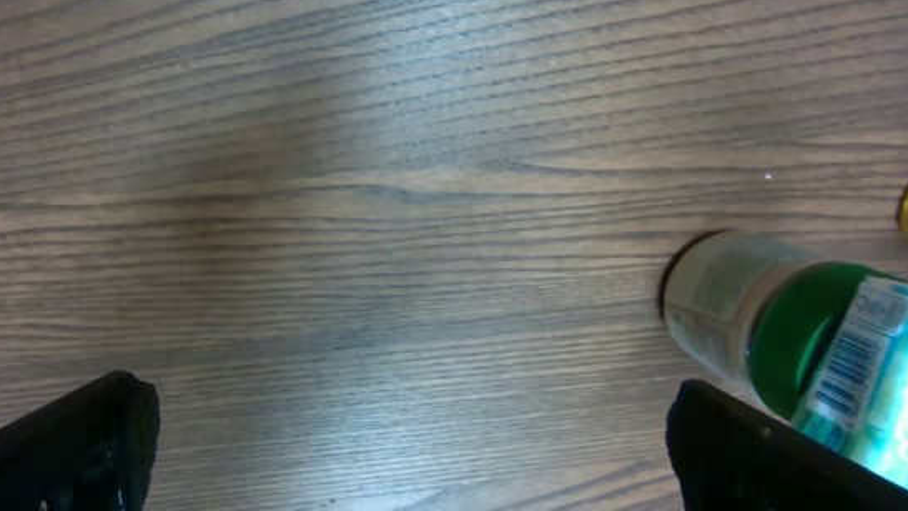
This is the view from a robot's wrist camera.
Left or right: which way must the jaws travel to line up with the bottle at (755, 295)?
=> right
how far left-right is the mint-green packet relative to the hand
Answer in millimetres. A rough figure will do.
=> right by 140
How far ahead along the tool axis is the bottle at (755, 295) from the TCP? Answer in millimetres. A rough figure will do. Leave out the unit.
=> 103
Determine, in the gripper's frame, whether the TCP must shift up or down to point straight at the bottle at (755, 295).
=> down
